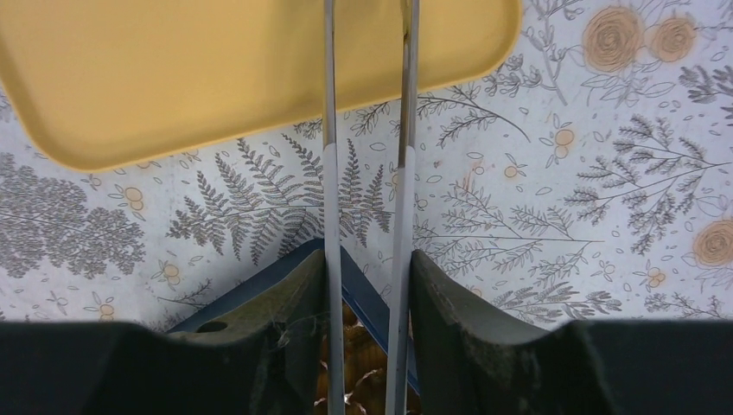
Measured from the fingertips, the yellow tray at pixel column 143, row 79 is 19.0 centimetres away.
